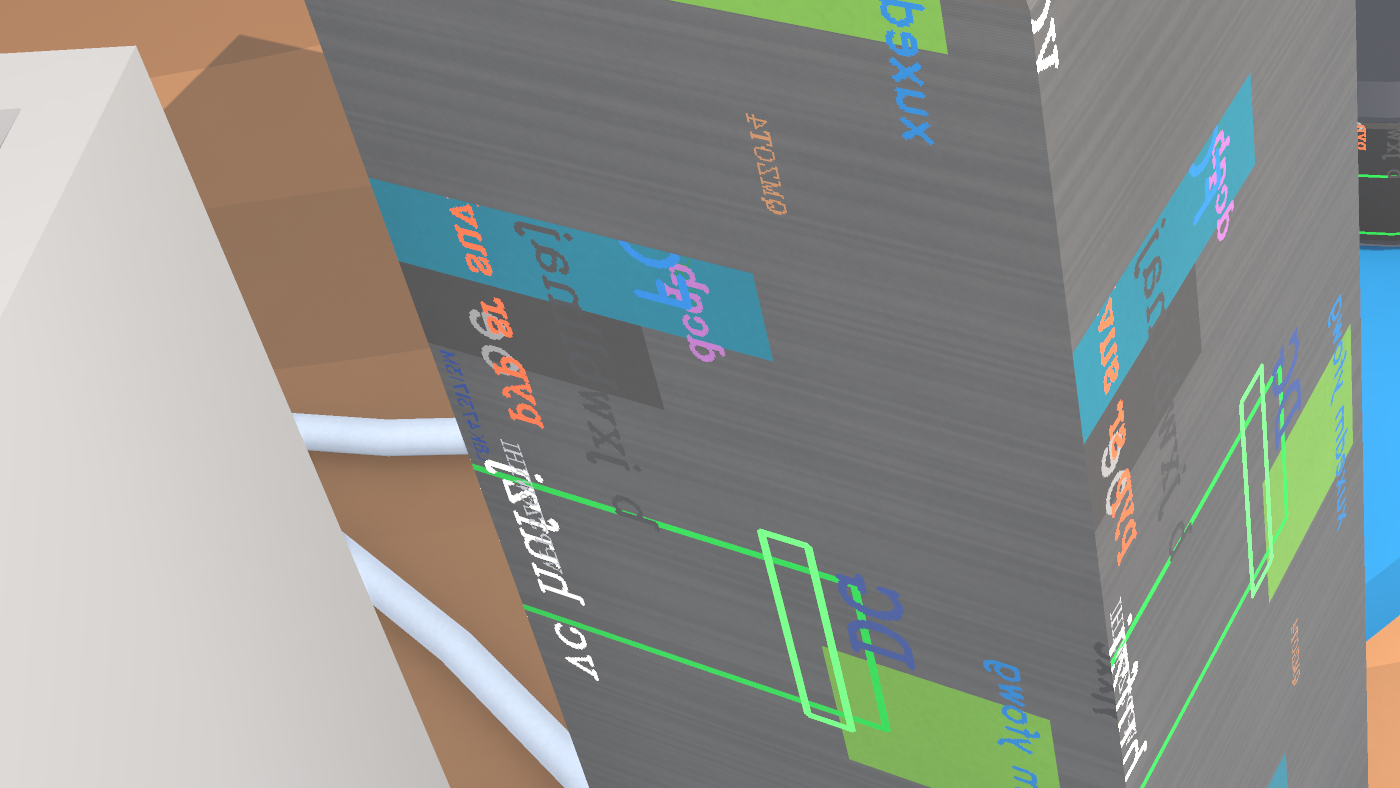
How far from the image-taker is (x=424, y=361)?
47.6 centimetres

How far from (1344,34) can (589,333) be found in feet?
0.27

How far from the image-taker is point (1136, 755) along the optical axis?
26.1cm

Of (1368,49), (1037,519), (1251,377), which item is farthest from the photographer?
(1368,49)

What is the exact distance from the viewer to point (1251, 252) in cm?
25.4

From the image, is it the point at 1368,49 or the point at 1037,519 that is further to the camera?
the point at 1368,49

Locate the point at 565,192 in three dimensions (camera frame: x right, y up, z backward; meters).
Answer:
(-0.013, 0.019, -0.240)

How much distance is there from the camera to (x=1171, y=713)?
0.880 feet

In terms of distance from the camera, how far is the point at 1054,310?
0.22 m

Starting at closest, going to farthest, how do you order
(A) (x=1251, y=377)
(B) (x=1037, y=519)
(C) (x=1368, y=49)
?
(B) (x=1037, y=519) < (A) (x=1251, y=377) < (C) (x=1368, y=49)

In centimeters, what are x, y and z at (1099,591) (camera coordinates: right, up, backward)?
(3.7, -1.8, -24.0)

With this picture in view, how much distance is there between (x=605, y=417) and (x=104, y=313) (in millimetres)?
51

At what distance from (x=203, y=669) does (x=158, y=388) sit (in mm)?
31

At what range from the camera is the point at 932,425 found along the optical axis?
0.774 ft

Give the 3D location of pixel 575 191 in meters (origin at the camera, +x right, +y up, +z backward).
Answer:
(-0.012, 0.019, -0.239)

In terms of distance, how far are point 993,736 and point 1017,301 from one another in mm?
66

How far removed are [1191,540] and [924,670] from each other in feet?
0.10

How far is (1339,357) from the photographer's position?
0.954 feet

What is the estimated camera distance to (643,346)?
0.823ft

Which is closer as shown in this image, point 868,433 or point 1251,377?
point 868,433

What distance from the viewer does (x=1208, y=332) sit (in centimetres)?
24.9
